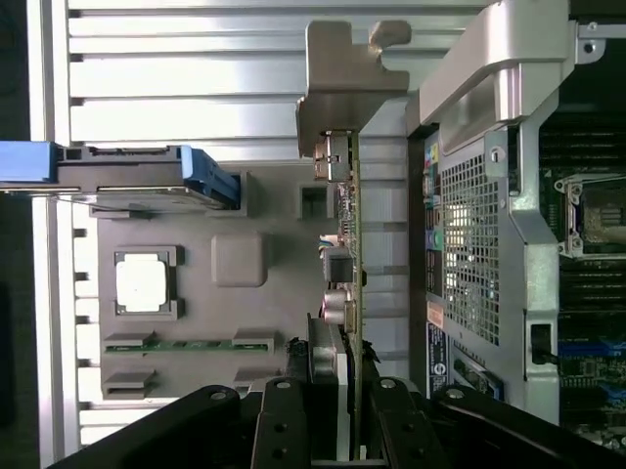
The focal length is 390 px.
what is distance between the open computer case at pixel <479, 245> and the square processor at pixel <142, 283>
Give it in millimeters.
Approximately 267mm
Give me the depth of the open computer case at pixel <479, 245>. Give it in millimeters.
Approximately 235mm
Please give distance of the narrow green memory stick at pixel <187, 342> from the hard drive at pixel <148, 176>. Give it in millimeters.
Approximately 192mm
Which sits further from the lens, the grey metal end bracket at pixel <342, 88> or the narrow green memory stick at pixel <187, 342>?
The narrow green memory stick
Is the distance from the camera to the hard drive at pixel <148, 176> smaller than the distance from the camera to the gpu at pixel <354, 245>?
Nope
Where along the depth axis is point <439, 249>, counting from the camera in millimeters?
Approximately 305mm
